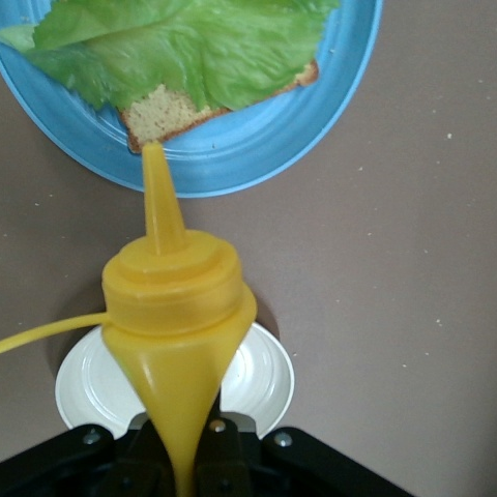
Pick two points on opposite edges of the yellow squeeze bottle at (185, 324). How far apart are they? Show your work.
Actual span ~ 4.2 cm
Edges: (106, 299), (240, 343)
Span in pixels = sqrt((240 - 106)**2 + (343 - 299)**2) = 141 px
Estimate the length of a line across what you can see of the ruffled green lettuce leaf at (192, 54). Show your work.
Actual span ~ 15.4 cm
Edges: (23, 54), (314, 54)
Span in pixels = 314 - 23 = 291 px
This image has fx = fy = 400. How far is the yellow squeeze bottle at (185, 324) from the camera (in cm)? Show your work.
Depth = focal length * actual span / span in pixels = 400 * 4.2 / 141 = 11.9 cm
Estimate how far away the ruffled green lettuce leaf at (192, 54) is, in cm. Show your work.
Depth = focal length * actual span / span in pixels = 400 * 15.4 / 291 = 21.2 cm
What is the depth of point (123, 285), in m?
0.115
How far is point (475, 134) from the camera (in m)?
0.279
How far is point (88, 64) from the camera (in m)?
0.208
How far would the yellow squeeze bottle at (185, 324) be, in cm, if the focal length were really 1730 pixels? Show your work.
Depth = focal length * actual span / span in pixels = 1730 * 4.2 / 141 = 51.5 cm
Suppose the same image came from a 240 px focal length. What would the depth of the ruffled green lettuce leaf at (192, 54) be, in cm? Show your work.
Depth = focal length * actual span / span in pixels = 240 * 15.4 / 291 = 12.7 cm
